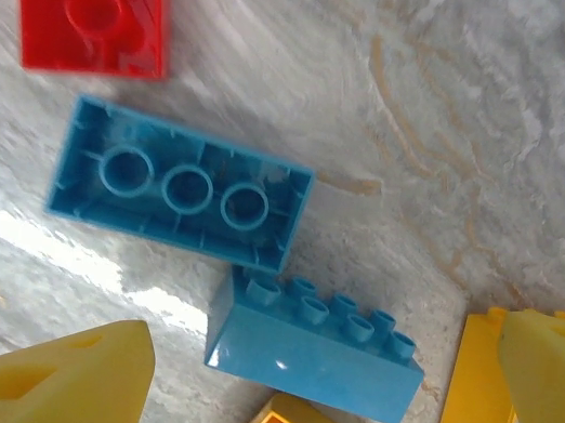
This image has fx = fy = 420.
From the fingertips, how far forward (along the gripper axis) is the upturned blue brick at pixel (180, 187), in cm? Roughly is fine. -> 3 centimetres.
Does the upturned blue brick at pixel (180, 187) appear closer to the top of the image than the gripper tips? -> Yes.
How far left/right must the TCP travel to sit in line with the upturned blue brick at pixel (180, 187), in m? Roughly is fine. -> Left: 0.04 metres.
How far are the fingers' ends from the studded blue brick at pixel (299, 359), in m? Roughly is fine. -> 0.03 metres.
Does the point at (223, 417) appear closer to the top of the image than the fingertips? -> No.
